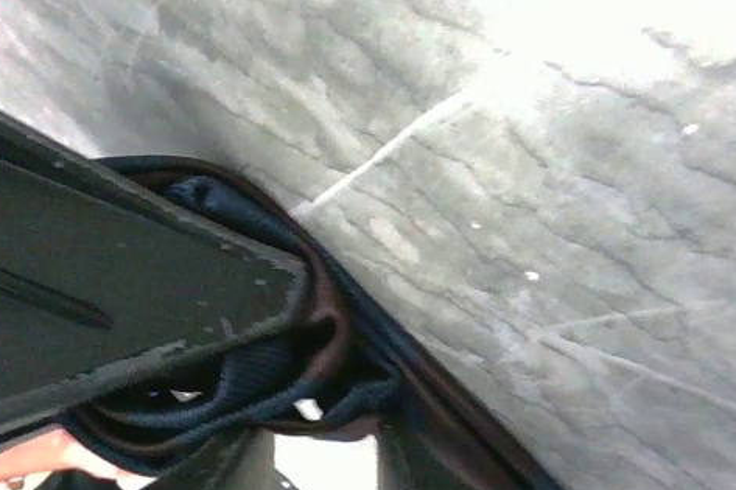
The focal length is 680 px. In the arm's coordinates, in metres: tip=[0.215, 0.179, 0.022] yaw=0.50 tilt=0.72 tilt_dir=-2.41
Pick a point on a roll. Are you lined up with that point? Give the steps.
Roll: pixel (238, 381)
Going straight down, the gripper lands at: (366, 371)
Error right in the image: about -0.008 m
Error up in the image: about 0.026 m
Image right, in the arm's axes = (cos(yaw), sin(yaw)) = (cos(0.50), sin(0.50)) = (0.878, 0.479)
Image up, in the arm's axes = (-sin(yaw), cos(yaw)) = (-0.479, 0.878)
Move = error right * image right + error up * image up = -0.008 * (0.878, 0.479) + 0.026 * (-0.479, 0.878) = (-0.019, 0.019) m
New position = tip + move = (0.215, 0.179) + (-0.019, 0.019) = (0.196, 0.198) m
Length of the move = sqrt((-0.019)^2 + 0.019^2) = 0.027 m
Lined up (within 0.02 m)? 0.027 >= 0.02, so no
